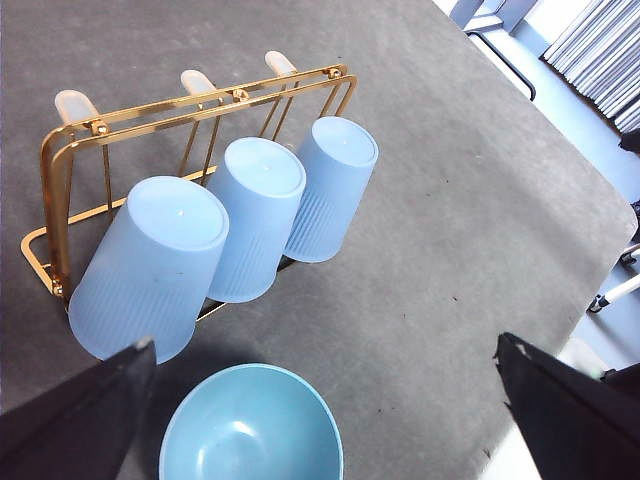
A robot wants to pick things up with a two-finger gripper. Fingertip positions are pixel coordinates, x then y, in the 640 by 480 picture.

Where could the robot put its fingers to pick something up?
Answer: [[199, 91], [264, 157]]

